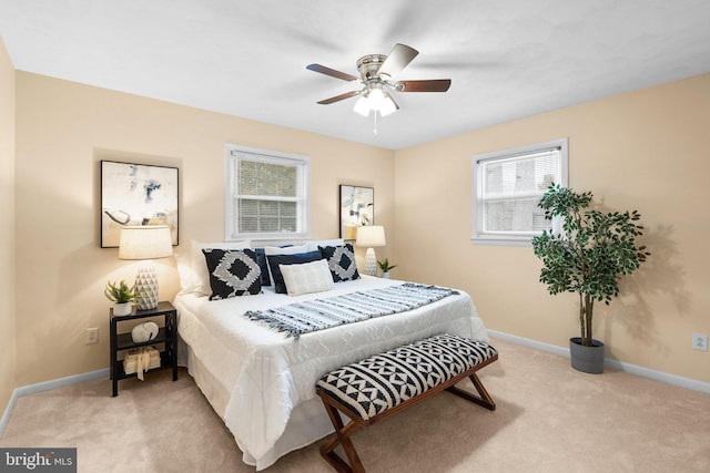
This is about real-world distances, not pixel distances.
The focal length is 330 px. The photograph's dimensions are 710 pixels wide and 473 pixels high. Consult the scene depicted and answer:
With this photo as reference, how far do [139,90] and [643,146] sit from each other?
4.44 meters

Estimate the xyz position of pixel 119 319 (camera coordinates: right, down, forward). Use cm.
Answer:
(-183, 65, 254)

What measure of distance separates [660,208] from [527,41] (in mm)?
1929

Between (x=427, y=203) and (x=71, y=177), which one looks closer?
(x=71, y=177)

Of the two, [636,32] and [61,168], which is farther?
[61,168]

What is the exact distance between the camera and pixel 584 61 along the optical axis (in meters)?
2.38

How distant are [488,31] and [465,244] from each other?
8.64ft

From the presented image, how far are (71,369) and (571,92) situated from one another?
16.1 feet

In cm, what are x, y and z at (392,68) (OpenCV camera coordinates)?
(23, -103, 200)

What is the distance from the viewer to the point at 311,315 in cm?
227

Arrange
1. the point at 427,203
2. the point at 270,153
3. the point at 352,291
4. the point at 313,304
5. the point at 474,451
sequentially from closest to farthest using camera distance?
the point at 474,451 < the point at 313,304 < the point at 352,291 < the point at 270,153 < the point at 427,203

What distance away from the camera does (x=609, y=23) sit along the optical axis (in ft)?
6.36

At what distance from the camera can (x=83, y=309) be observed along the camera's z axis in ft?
8.97

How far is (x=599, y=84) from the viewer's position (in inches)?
109

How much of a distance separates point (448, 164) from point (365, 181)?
117 cm

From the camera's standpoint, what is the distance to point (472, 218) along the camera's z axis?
409cm

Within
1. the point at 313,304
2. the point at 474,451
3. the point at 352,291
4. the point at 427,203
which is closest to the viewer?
the point at 474,451

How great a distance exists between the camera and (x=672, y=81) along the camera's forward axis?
271 cm

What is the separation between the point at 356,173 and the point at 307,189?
867 millimetres

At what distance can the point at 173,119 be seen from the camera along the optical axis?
3.15 metres

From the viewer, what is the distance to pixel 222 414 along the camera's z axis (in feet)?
6.98

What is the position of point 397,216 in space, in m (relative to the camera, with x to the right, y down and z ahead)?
(0.66, -0.31, 5.08)

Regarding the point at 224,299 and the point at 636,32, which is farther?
the point at 224,299
